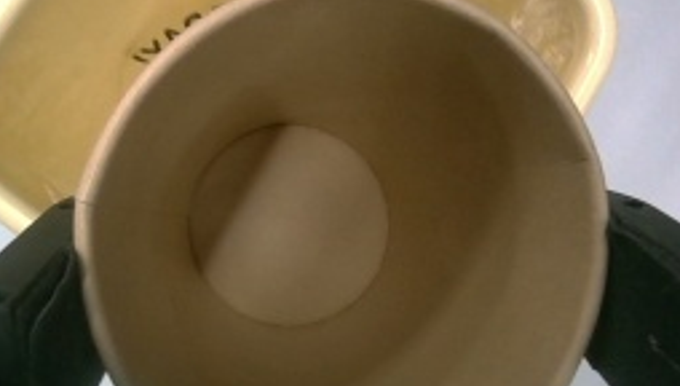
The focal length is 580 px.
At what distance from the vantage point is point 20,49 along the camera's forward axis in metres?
0.166

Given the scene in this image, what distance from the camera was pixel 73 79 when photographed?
210 mm

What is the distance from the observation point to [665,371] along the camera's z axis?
0.075 m

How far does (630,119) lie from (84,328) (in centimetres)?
32.8

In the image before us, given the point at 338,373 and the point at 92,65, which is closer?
the point at 338,373

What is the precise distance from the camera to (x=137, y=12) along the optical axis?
23.3 cm

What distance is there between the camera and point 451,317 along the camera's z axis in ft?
0.365

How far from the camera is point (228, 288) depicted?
16.2cm

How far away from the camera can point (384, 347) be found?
12.4 centimetres

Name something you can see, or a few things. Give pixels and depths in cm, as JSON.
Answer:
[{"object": "empty cup", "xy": [341, 237], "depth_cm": 16.7}, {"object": "open bin", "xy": [22, 108], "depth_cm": 17.9}]

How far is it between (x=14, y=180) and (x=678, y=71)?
338 millimetres

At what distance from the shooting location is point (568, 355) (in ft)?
0.275

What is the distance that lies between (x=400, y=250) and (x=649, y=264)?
0.084 metres

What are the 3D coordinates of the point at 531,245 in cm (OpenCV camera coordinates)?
(3.1, 0.8, 9.7)

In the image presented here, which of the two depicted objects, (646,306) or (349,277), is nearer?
(646,306)

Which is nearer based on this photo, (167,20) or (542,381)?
(542,381)

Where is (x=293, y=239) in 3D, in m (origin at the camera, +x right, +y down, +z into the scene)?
(-0.014, 0.013, 0.166)

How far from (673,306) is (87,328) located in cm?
7.3
